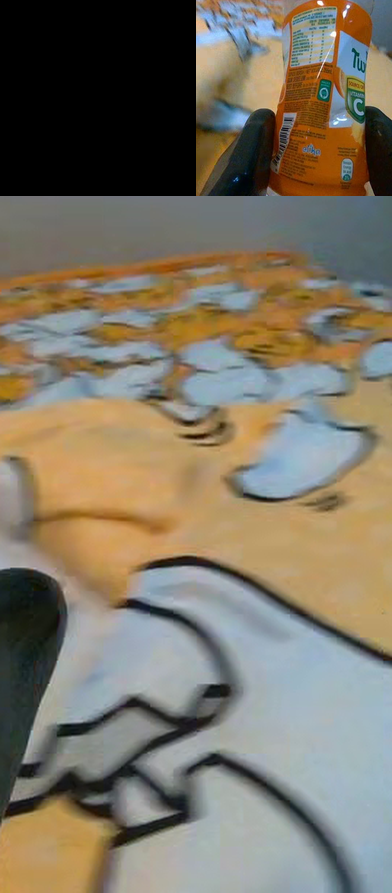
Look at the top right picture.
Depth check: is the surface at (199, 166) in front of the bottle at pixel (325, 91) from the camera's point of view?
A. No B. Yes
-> A. No
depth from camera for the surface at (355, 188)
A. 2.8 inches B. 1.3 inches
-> A. 2.8 inches
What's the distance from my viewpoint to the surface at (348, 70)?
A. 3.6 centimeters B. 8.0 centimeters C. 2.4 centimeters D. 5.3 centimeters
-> B. 8.0 centimeters
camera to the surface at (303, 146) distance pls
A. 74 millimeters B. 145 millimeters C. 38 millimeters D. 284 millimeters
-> A. 74 millimeters
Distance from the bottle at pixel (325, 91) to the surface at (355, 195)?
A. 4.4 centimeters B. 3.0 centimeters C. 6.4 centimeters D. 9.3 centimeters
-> A. 4.4 centimeters
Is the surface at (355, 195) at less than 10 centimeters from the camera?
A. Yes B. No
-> A. Yes
